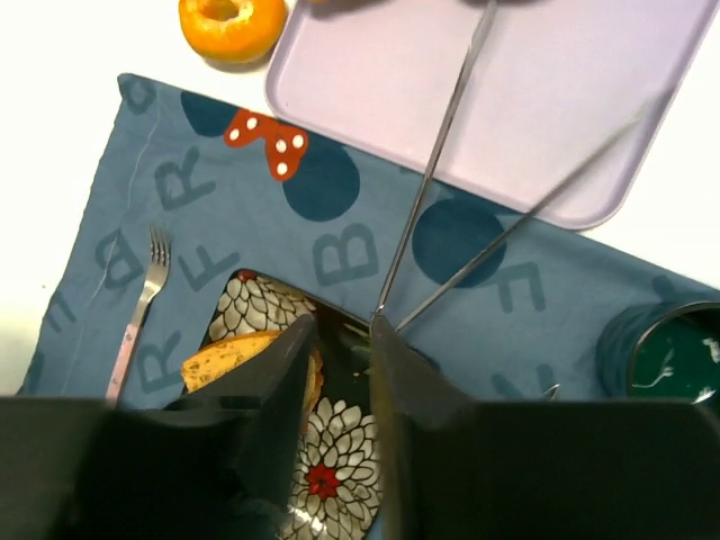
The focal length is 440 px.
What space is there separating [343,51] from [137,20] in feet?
0.736

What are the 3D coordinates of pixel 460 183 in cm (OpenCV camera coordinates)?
(7.8, -7.2, 34.4)

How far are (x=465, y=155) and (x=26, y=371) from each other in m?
0.491

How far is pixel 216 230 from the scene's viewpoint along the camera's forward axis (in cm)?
39.9

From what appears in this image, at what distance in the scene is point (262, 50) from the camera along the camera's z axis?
14.96 inches

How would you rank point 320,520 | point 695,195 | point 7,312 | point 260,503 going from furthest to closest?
point 7,312
point 320,520
point 695,195
point 260,503

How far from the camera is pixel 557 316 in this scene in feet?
1.066

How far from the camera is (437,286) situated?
349 millimetres

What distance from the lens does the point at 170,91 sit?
41.0cm

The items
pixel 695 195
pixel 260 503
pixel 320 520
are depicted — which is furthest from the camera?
pixel 320 520

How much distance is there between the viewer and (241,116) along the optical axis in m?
0.385

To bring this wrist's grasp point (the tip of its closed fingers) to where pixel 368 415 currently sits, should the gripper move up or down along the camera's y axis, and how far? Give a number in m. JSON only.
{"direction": "down", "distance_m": 0.095}

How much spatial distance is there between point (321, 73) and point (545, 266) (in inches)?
9.65

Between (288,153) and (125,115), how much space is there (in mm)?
185

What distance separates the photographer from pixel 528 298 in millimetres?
331

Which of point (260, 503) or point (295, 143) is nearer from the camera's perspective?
point (260, 503)

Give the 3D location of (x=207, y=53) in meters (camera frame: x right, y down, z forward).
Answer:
(-0.134, -0.195, 0.382)

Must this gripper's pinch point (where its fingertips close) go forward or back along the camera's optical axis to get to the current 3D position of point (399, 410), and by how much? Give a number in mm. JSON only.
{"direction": "back", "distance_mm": 76}

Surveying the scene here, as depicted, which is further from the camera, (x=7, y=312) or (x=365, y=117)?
(x=7, y=312)

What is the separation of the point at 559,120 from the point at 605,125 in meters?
0.032

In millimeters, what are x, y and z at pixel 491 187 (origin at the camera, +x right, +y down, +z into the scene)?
(101, -69, 339)

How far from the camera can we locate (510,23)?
0.338 meters

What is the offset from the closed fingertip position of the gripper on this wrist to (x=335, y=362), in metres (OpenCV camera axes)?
(-0.014, 0.054, 0.210)

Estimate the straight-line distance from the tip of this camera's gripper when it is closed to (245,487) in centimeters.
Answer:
8.6

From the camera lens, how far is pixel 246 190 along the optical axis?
39.4cm

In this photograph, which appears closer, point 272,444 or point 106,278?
point 272,444

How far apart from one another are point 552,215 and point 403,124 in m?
0.137
